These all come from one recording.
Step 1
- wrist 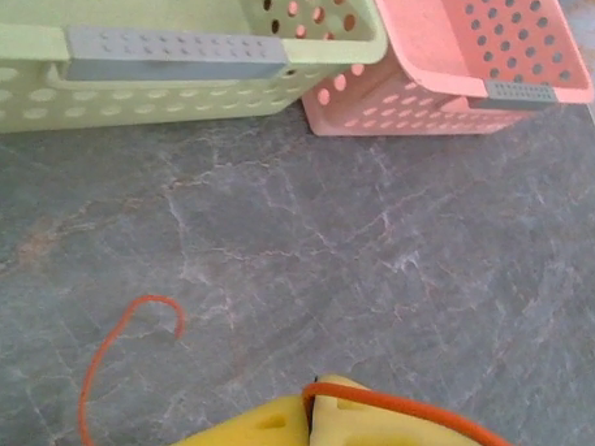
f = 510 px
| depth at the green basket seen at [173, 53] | 6 in |
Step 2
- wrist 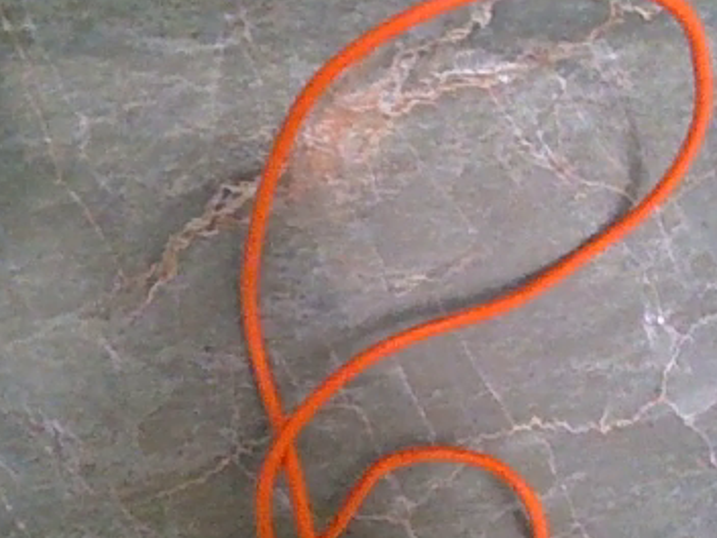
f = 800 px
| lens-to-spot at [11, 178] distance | 4 in |
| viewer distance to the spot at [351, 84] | 4 in |
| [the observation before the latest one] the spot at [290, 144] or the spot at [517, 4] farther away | the spot at [517, 4] |
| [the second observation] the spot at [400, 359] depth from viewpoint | 4 in |
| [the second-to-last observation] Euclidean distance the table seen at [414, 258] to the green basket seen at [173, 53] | 8 in |
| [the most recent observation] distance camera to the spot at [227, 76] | 4 in |
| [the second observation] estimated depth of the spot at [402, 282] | 4 in |
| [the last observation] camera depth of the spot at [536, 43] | 4 in |
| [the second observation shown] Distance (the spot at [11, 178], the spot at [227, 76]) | 1 in |
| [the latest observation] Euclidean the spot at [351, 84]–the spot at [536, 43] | 1 in |
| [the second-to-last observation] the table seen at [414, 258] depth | 13 in |
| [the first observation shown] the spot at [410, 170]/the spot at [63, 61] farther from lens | the spot at [410, 170] |
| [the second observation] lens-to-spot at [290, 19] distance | 4 in |
